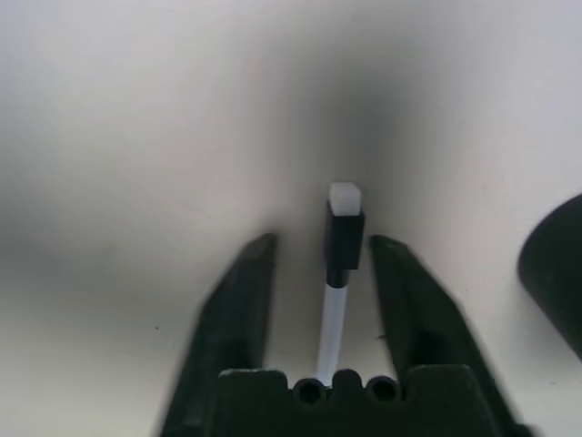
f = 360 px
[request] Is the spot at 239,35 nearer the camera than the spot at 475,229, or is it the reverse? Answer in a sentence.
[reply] Of the spot at 239,35 and the spot at 475,229, the camera is closer to the spot at 239,35.
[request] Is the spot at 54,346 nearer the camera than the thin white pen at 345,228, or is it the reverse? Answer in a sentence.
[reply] Of the spot at 54,346 and the thin white pen at 345,228, the camera is closer to the thin white pen at 345,228.
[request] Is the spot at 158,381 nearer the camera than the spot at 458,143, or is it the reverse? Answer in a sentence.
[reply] Of the spot at 158,381 and the spot at 458,143, the camera is closer to the spot at 458,143.
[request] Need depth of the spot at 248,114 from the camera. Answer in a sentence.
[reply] As far as I can tell, the spot at 248,114 is 112 millimetres from the camera.
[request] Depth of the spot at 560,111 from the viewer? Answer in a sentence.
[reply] Along the camera's viewing axis, the spot at 560,111 is 115 millimetres out.
